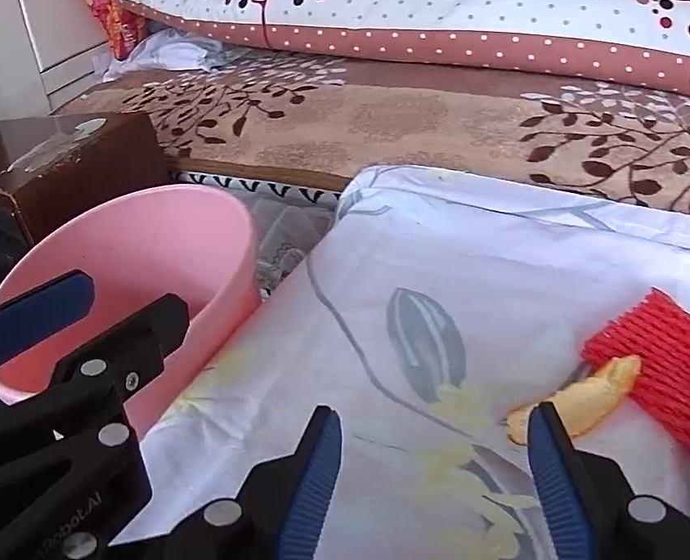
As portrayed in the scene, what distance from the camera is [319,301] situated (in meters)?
0.313

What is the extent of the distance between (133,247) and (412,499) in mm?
333

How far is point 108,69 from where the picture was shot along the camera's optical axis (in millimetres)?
947

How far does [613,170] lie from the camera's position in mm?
368

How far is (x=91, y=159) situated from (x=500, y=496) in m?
0.464

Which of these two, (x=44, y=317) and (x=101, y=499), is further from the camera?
(x=44, y=317)

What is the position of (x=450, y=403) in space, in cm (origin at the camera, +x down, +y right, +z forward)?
(6.2, 5.1, 24.2)

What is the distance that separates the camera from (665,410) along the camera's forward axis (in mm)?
194

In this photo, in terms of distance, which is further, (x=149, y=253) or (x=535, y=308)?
(x=149, y=253)

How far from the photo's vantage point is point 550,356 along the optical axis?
252mm

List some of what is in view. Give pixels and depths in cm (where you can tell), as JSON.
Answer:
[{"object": "orange peel", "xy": [577, 403], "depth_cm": 21.0}, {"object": "pink bin", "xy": [140, 260], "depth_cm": 43.0}, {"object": "red foam net", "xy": [675, 374]}, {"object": "white floral cloth", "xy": [409, 260], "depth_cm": 33.2}]

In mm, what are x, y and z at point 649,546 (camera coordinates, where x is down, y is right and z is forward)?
(42, 46, 60)

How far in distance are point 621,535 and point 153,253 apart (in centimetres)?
42.8

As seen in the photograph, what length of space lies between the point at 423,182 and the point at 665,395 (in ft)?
0.814

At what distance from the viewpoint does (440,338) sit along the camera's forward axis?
27.6 centimetres

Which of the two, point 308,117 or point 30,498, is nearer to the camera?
point 30,498

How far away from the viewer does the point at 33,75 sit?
81.7 centimetres

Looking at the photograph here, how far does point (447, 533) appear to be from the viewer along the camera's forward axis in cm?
18.8
